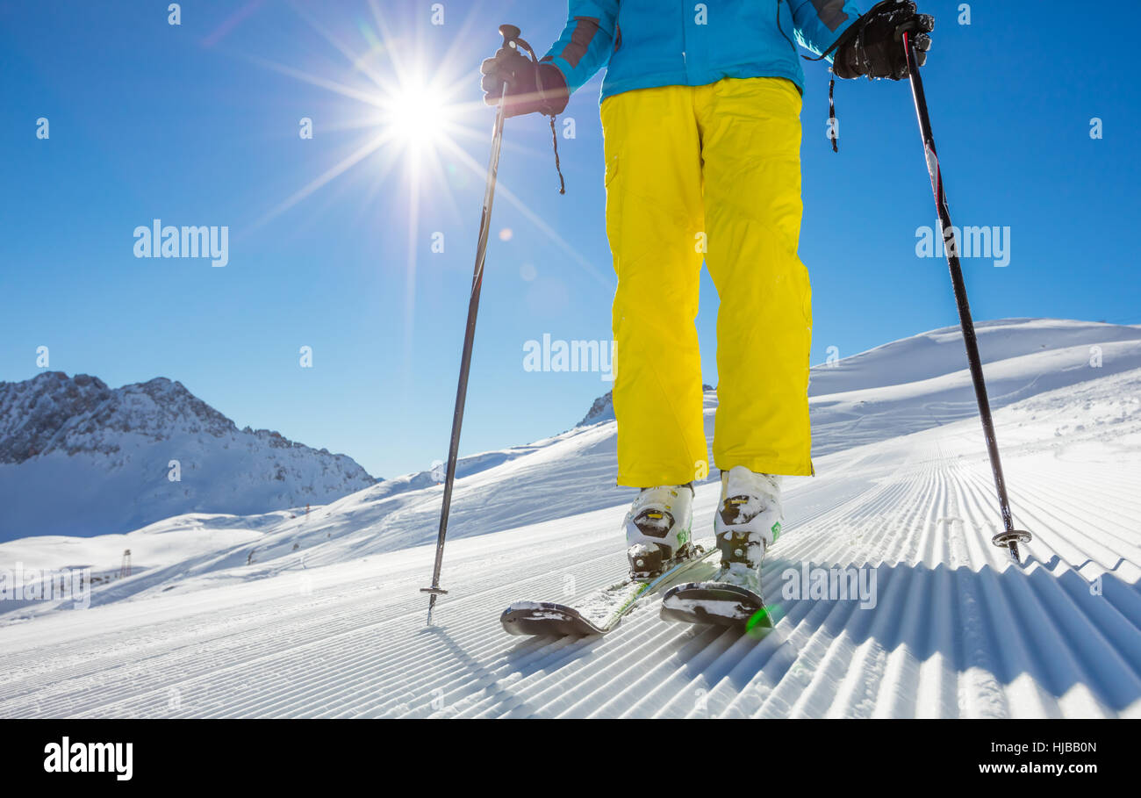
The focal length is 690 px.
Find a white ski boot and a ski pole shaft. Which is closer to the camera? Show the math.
White ski boot: at (746, 525), depth: about 113.8 cm
Ski pole shaft: at (471, 335), depth: about 151.1 cm
Comparison: 113.8 < 151.1
Closer to the camera: white ski boot
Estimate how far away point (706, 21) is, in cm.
140.8
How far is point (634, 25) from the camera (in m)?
1.501
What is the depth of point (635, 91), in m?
1.437
